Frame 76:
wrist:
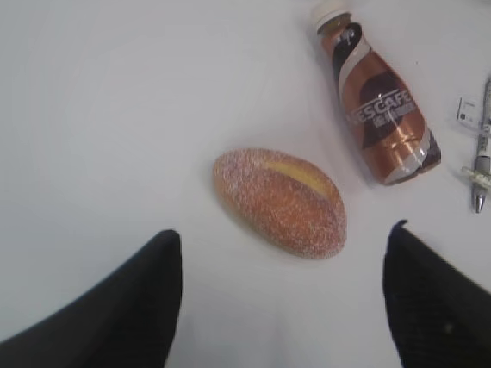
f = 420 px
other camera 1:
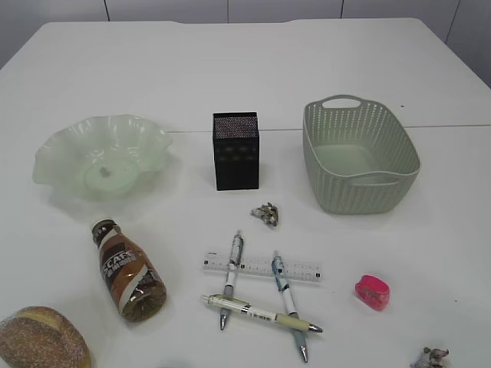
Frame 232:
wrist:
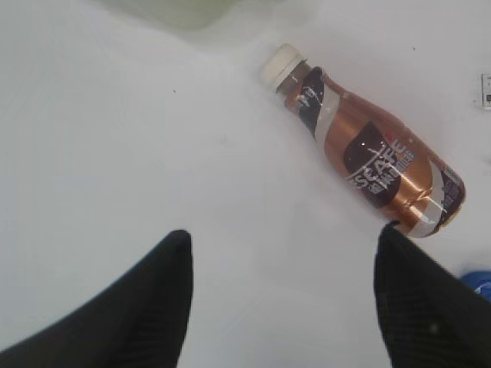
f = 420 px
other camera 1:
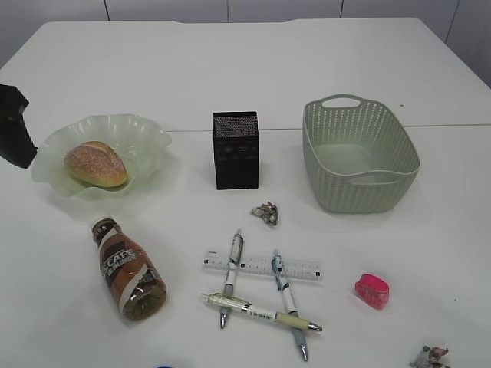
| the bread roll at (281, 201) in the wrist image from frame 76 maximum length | 11 cm |
